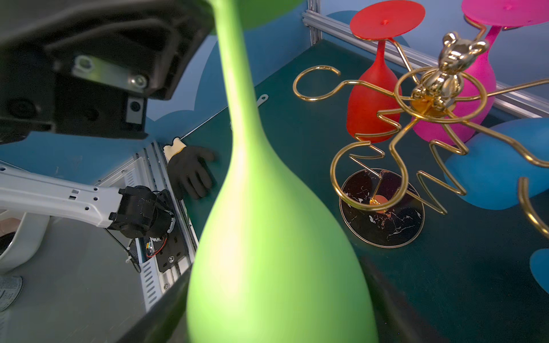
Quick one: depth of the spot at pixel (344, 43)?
69.1 centimeters
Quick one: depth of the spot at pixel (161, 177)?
59.7 centimeters
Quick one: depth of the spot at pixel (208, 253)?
6.0 centimeters
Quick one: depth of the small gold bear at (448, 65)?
14.5 centimeters
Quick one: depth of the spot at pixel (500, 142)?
20.3 centimeters
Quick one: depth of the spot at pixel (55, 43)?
6.8 centimeters
